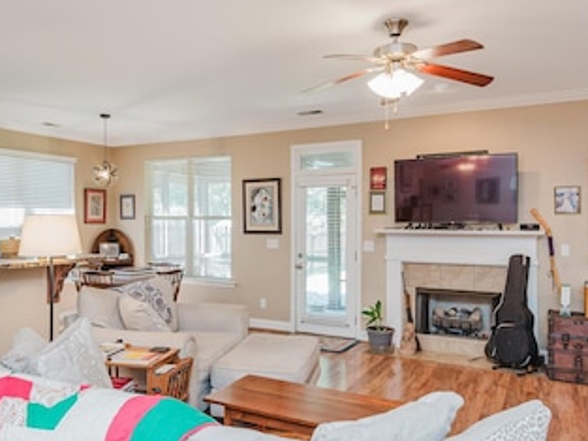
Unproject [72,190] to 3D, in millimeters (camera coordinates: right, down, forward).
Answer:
(-3017, -394, 7090)

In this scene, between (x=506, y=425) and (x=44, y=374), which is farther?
(x=44, y=374)

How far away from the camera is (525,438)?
1.21m

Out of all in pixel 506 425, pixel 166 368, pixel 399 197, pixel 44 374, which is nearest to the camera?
pixel 506 425

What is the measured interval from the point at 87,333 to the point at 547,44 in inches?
137

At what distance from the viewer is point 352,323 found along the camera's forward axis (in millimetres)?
6148

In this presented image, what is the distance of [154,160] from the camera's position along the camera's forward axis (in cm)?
746

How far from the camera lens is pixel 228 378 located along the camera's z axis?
3.35 metres

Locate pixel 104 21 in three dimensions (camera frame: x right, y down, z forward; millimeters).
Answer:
(-1165, -1210, 3257)

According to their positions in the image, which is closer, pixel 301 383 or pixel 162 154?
pixel 301 383

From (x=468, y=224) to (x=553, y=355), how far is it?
1.48 meters

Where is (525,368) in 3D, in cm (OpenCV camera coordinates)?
(209, 136, 477)

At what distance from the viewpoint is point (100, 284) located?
5.80m

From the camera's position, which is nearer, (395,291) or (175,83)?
(175,83)

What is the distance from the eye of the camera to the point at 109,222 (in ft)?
25.2

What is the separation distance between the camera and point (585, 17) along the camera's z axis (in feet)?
10.7

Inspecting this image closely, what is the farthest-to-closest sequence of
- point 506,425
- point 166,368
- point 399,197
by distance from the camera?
1. point 399,197
2. point 166,368
3. point 506,425

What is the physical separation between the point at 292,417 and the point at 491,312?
363 cm

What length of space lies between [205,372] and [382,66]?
2.31 m

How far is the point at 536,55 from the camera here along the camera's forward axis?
157 inches

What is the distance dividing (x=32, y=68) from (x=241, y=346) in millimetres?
2745

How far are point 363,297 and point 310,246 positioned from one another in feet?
2.96

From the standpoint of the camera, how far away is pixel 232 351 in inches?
145
